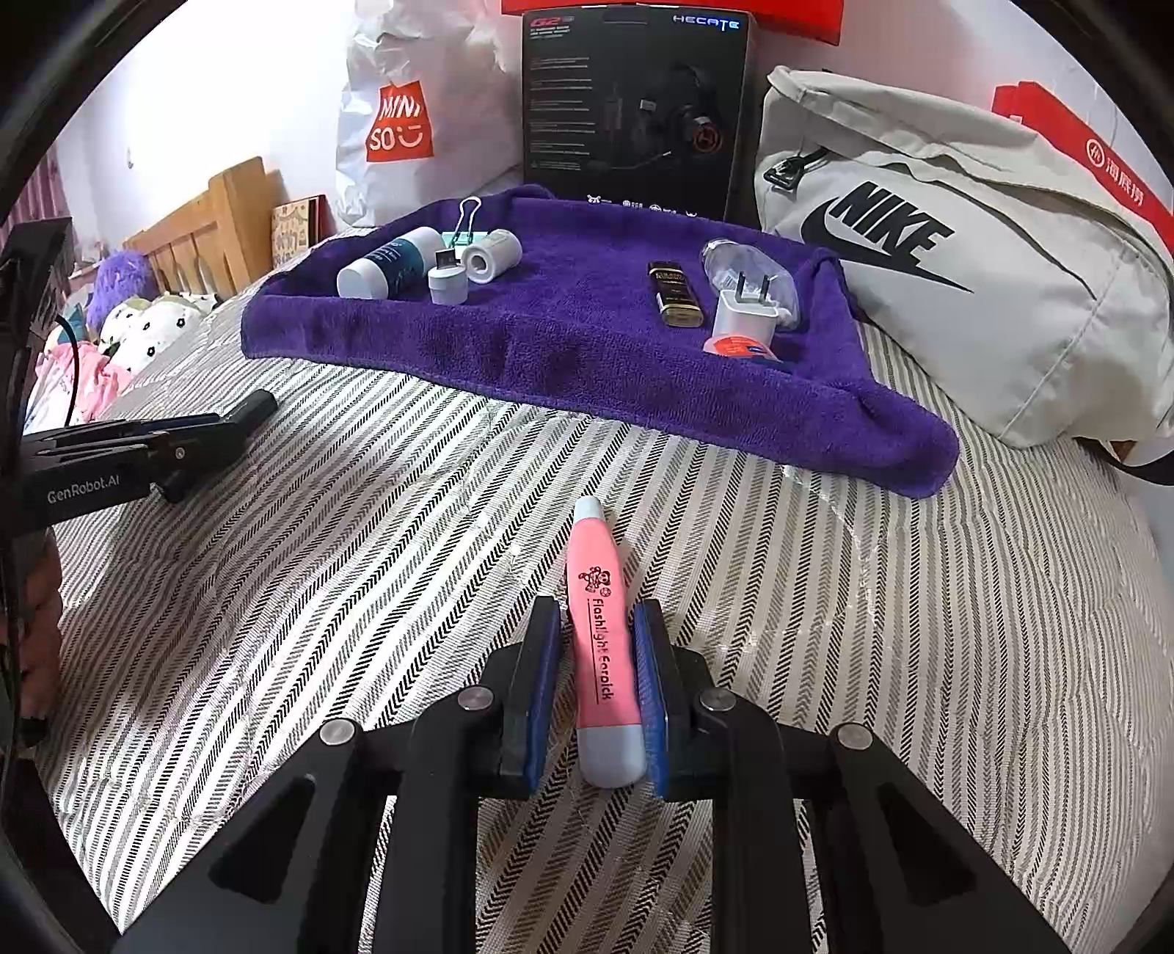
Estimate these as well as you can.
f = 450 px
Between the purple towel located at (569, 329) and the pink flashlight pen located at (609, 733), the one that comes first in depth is the pink flashlight pen.
